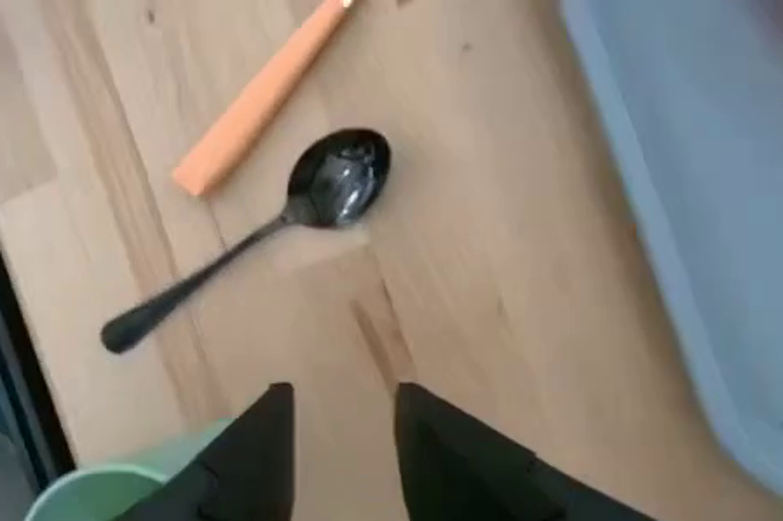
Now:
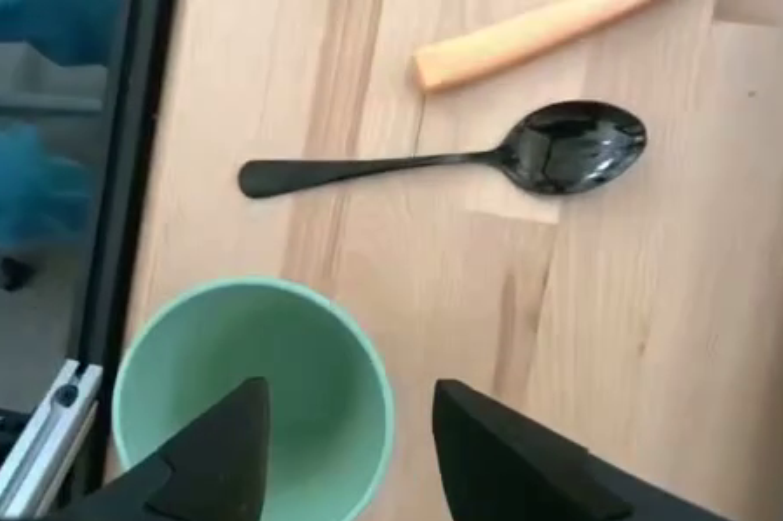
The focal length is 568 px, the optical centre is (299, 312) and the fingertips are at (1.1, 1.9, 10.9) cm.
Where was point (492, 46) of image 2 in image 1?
[234, 129]
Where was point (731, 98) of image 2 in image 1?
[451, 59]
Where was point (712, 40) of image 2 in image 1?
[408, 20]
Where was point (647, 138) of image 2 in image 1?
[388, 141]
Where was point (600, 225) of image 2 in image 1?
[404, 221]
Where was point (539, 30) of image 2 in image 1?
[267, 93]
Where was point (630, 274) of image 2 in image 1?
[453, 249]
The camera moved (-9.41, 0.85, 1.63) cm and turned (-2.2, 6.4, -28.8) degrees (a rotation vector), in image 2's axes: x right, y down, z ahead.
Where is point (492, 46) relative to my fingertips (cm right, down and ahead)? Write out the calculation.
Same point in image 1: (234, 129)
Lens distortion: small
With the camera's turn undone = (234, 129) rotated by (2.2, -6.4, 28.8) degrees = (275, 79)
Shift in x = 275 − 492 = -217 px
Pixels from centre = 275 − 299 = -24 px
Depth = (focal length × move right − pixels from centre × move ahead) ÷ shift = (568 × (-9.41) − (-24) × 1.63) ÷ (-217) = (-5344.88 − (-39.12)) ÷ (-217) = -5305.76 ÷ (-217) = 24.5 cm
Right of the camera ≈ 8.4 cm
Down from the camera ≈ -11.6 cm
From the fingertips = (right, down, depth) − fingertips = (8.4, -11.6, 24.5) − (1.1, 1.9, 10.9) = (7.3, -13.5, 13.6) cm
Is that point where the fingertips would close? no
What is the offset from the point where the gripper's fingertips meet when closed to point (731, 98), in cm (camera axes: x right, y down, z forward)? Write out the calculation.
Same point in image 1: (451, 59)
Lens distortion: small
With the camera's turn undone = (451, 59) rotated by (2.2, -6.4, 28.8) degrees = (494, 130)
Shift in x = 494 − 731 = -237 px
Pixels from centre = 494 − 299 = 195 px
Depth = (focal length × move right − pixels from centre × move ahead) ÷ shift = (568 × (-9.41) − 195 × 1.63) ÷ (-237) = (-5344.88 − 317.85) ÷ (-237) = -5662.73 ÷ (-237) = 23.9 cm
Right of the camera ≈ 18.4 cm
Down from the camera ≈ -9.1 cm
From the fingertips = (right, down, depth) − fingertips = (18.4, -9.1, 23.9) − (1.1, 1.9, 10.9) = (17.3, -11.0, 13.0) cm
Is that point where the fingertips would close? no
